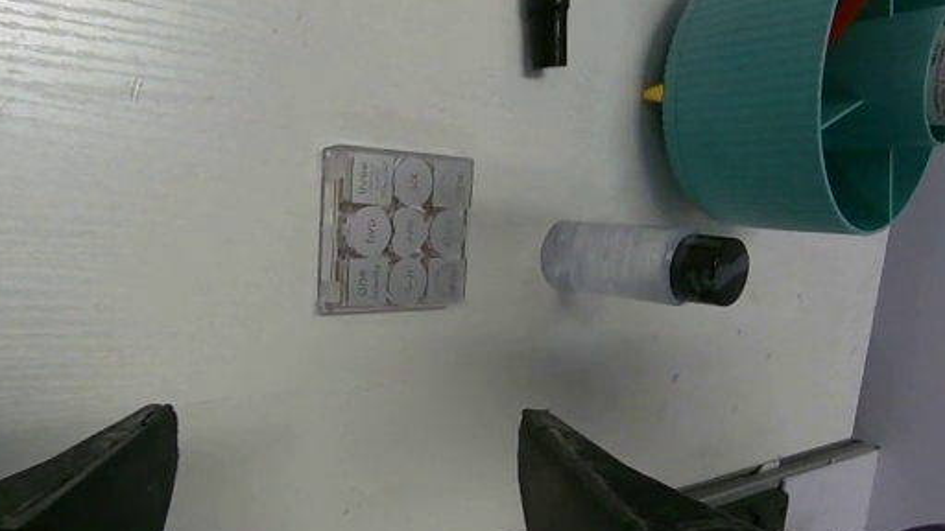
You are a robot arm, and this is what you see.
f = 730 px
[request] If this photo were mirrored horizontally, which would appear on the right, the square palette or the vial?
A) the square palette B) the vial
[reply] A
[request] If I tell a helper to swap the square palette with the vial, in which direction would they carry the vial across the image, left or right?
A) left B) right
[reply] A
